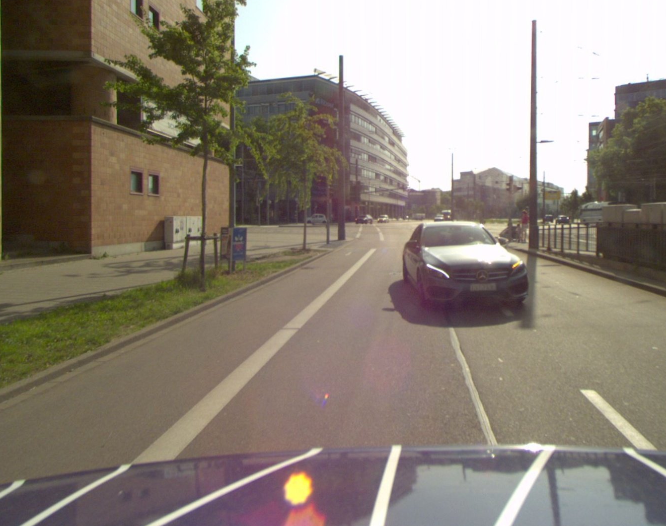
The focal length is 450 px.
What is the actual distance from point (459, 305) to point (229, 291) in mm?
5061

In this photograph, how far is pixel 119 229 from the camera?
55.7ft

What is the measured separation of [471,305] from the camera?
815 centimetres

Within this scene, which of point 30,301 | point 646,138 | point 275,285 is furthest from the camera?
point 646,138

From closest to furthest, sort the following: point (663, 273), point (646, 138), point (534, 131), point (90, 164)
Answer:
point (663, 273), point (90, 164), point (534, 131), point (646, 138)

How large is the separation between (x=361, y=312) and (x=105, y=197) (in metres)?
11.7

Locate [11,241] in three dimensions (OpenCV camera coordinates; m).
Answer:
(-9.84, -0.78, 15.91)

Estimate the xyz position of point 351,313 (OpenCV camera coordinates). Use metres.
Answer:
(0.43, 0.85, 8.02)

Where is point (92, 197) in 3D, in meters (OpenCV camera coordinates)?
(-7.39, -2.15, 15.51)

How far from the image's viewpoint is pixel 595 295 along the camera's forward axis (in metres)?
8.63

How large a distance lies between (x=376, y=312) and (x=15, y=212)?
527 inches

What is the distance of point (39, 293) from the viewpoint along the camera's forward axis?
10.2 m

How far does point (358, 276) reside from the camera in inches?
505

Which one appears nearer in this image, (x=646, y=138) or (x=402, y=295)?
(x=402, y=295)

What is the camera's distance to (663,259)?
8274 mm

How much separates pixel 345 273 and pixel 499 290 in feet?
20.6

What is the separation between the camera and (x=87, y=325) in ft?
24.6

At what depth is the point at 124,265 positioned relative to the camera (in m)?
15.1

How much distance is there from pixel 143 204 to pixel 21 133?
13.9ft

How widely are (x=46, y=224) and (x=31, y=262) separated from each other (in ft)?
7.00

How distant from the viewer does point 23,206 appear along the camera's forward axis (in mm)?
15729

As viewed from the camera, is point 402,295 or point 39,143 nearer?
point 402,295
